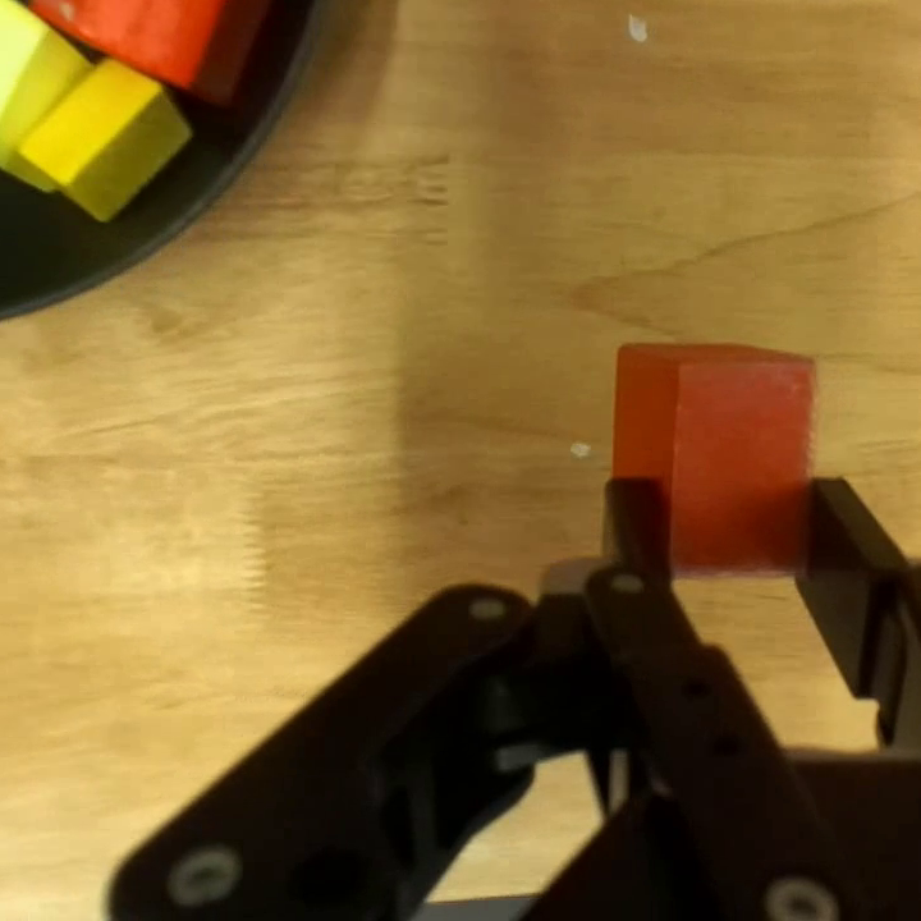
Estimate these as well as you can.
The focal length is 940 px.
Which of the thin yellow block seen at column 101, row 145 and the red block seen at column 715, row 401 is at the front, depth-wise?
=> the red block
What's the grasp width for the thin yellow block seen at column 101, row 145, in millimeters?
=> 27 mm
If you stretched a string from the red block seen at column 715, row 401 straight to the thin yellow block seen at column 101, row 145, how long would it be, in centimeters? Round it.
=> 13 cm
